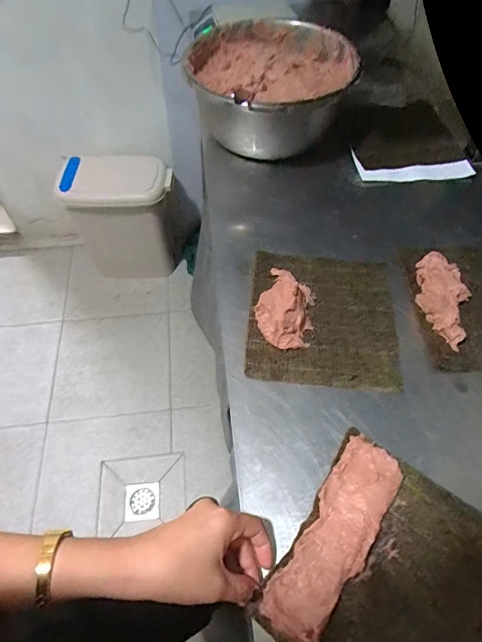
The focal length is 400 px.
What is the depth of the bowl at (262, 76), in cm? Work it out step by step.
Edge pixels: (184, 73), (360, 73)
Real span ≈ 31.0 cm
Span in the image = 360 − 184 = 176 px
Depth = focal length × real span / span in the image = 400 × 31.0 / 176 = 70.5 cm
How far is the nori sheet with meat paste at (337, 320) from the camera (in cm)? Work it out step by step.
Edge pixels: (246, 340), (398, 340)
Real span ≈ 19.5 cm
Span in the image = 398 − 246 = 152 px
Depth = focal length × real span / span in the image = 400 × 19.5 / 152 = 51.3 cm
